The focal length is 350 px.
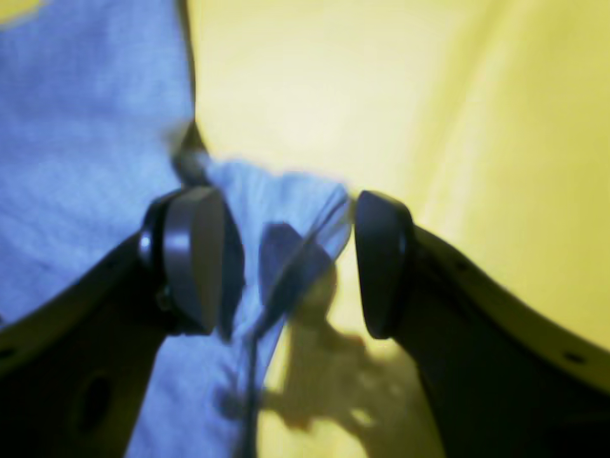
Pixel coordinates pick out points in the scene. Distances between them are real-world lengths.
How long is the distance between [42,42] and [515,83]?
27.3 cm

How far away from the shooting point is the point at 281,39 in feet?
0.628

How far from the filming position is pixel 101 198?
0.632 ft

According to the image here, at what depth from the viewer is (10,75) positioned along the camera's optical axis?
208 millimetres

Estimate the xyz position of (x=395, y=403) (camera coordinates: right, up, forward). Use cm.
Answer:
(4.6, -8.9, 18.0)

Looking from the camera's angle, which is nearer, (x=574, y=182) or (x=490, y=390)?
(x=490, y=390)

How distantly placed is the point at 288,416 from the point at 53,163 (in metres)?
0.199

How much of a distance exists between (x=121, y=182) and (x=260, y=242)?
0.287 ft

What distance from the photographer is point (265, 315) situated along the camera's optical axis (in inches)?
7.31

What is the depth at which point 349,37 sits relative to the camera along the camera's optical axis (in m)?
0.188

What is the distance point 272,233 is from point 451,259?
118mm

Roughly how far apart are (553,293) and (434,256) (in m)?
0.133

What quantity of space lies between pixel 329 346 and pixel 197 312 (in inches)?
4.40

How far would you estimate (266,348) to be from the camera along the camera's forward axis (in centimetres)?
18.6

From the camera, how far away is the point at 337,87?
188 millimetres

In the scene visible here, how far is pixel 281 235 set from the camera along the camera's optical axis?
0.185 metres

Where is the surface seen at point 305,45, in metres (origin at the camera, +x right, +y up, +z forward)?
(0.000, 0.100, 0.190)

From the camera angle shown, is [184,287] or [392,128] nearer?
[184,287]

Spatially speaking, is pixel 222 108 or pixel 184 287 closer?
pixel 184 287

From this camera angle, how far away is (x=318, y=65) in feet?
0.621

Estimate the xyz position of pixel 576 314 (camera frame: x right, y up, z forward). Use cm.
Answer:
(12.9, -4.1, 17.4)
